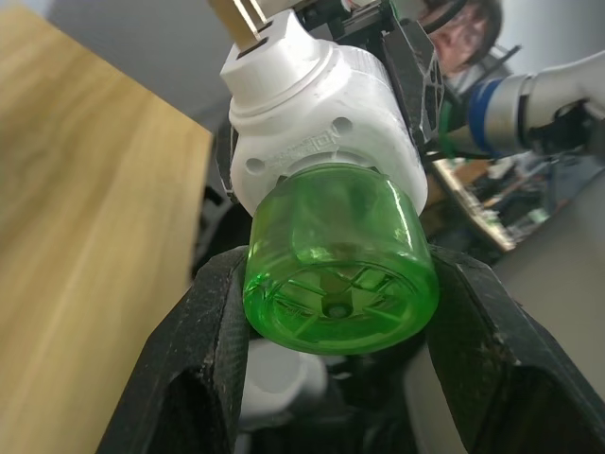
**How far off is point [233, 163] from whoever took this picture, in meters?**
0.106

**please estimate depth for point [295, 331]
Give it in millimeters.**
86

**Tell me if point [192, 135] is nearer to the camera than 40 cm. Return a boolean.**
false

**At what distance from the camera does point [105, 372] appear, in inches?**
10.5

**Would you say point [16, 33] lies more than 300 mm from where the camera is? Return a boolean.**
true

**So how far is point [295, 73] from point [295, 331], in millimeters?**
65

